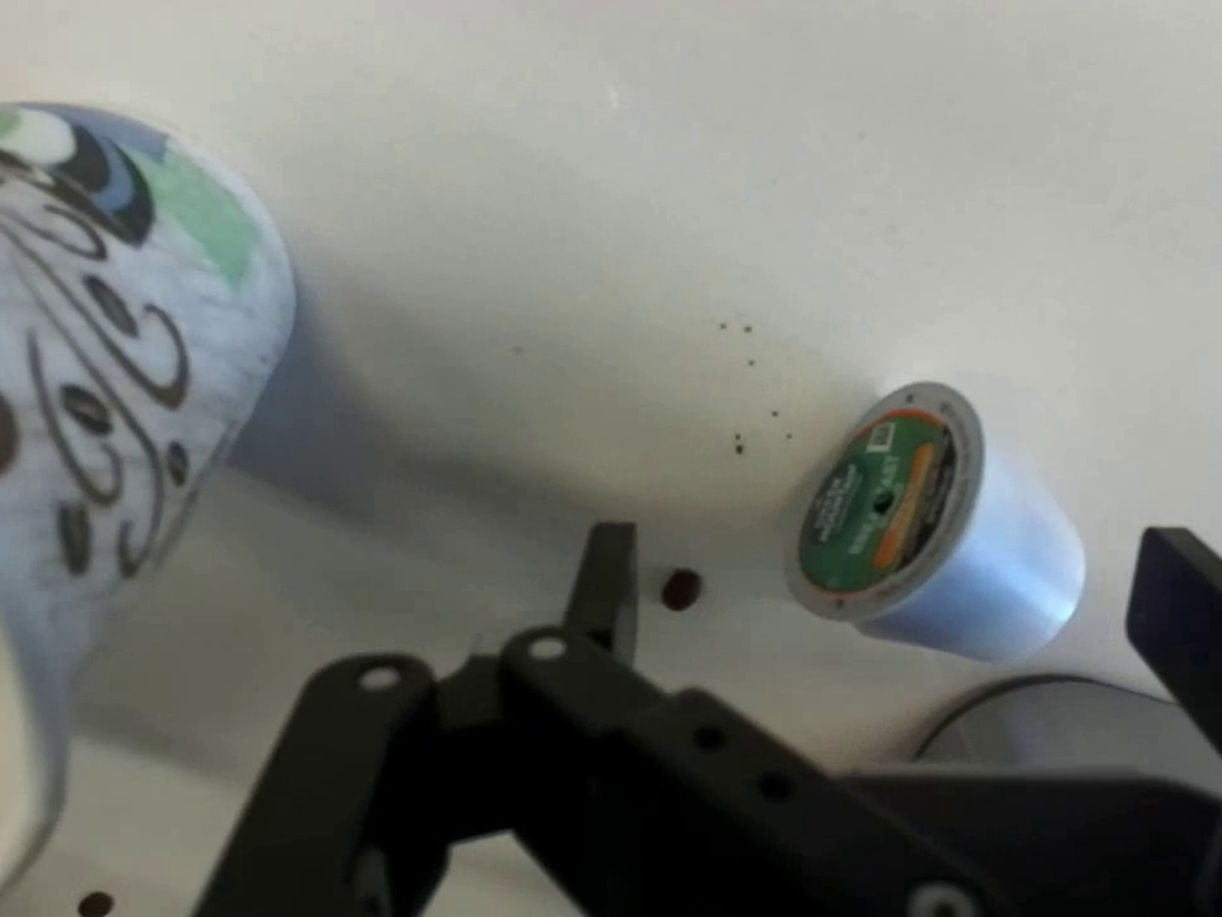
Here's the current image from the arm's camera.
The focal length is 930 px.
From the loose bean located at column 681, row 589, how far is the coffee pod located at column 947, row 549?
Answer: 7.6 cm.
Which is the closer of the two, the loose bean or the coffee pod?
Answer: The coffee pod.
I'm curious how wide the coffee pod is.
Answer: 5.5 cm.
